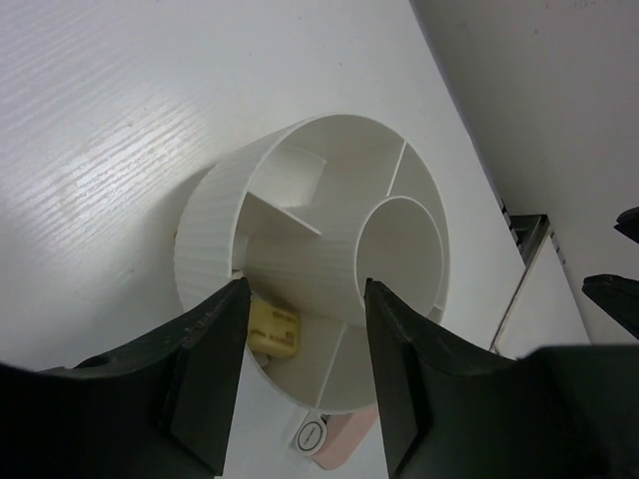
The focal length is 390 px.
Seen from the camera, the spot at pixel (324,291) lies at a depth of 177 mm.
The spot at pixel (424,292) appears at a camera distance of 195 mm.
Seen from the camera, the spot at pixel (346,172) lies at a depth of 241 mm.
